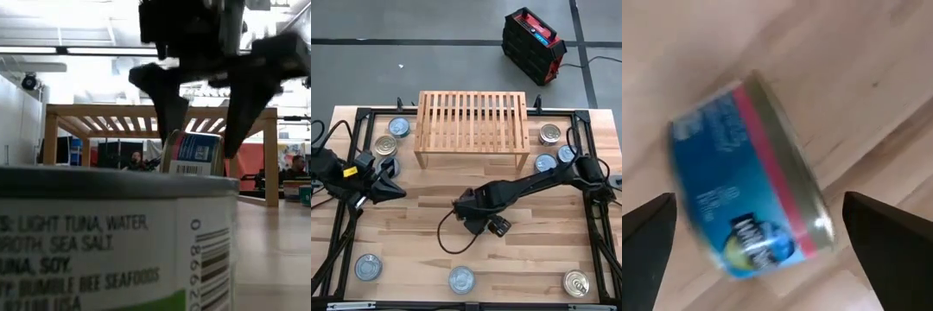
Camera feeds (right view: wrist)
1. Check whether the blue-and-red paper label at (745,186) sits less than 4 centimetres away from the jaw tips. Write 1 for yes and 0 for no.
1
